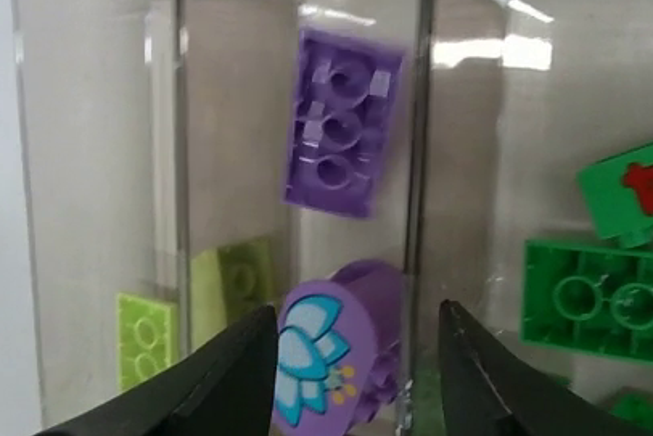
Which side border of the image, right or left, has less space between it and the green brick at column 145, row 322?
left
In a list sorted by decreasing x-coordinate, would an object exactly at the image centre come before or after the green brick at column 145, row 322?
before
